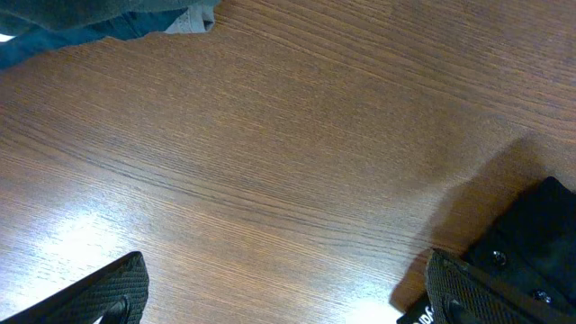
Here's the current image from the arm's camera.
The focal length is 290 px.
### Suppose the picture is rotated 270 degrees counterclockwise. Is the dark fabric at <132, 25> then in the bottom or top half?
Top

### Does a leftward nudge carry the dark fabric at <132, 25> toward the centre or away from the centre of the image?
Away from the centre

